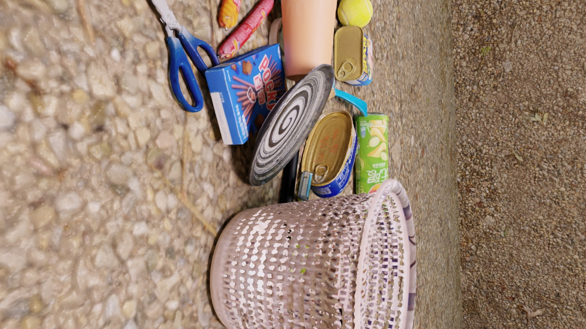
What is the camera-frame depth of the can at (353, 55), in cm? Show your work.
Edge pixels: (353, 25), (353, 85)
Real span across the line of sight ≈ 11.6 cm
Span in the image = 85 − 25 = 60 px
Focal length ≈ 420 px
Distance from the camera = focal length × real span ÷ span in the image = 420 × 11.6 ÷ 60 = 81.2 cm
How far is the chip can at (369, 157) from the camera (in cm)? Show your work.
Edge pixels: (371, 112), (371, 192)
Real span across the line of sight ≈ 16.9 cm
Span in the image = 192 − 112 = 80 px
Distance from the camera = focal length × real span ÷ span in the image = 420 × 16.9 ÷ 80 = 88.7 cm
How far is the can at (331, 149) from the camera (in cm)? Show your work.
Edge pixels: (338, 110), (321, 198)
Real span across the line of sight ≈ 14.5 cm
Span in the image = √((338 − 321)² + (198 − 110)²) = 90 px
Distance from the camera = focal length × real span ÷ span in the image = 420 × 14.5 ÷ 90 = 67.7 cm
